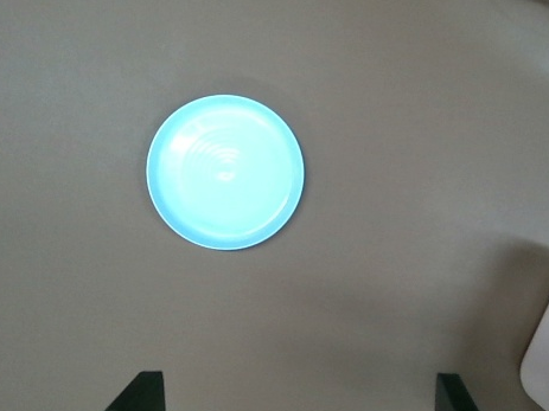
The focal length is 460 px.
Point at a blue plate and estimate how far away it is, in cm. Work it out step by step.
Pixel: (225, 164)
Endpoints: (147, 172), (304, 172)
Size in pixels = 304 - 147 = 157 px
Actual size ≈ 18.6 cm
Distance = focal length × actual size / size in pixels = 460 × 18.6 / 157 = 54.5 cm
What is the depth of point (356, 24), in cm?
58.2
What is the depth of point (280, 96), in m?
0.575
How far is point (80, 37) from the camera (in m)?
0.541
